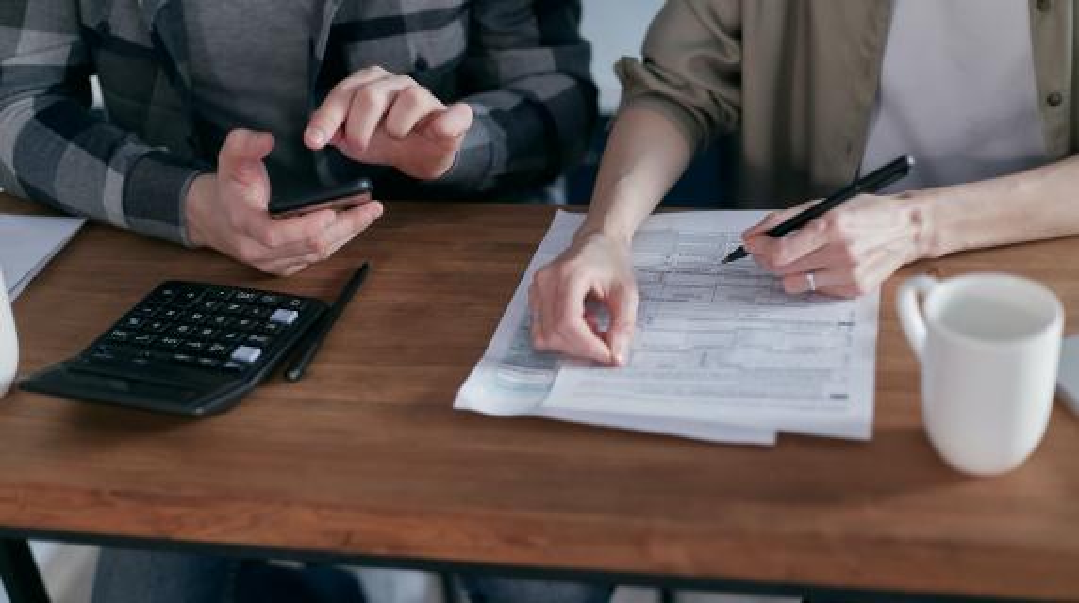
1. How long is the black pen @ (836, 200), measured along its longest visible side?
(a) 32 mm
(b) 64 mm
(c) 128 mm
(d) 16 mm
c
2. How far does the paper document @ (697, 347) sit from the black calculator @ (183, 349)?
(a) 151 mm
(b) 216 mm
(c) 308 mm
c
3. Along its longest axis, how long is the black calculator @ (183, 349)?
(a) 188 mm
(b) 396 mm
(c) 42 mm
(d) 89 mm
a
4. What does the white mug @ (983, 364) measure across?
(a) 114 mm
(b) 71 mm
b
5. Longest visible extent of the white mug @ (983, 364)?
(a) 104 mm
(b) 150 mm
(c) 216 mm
a
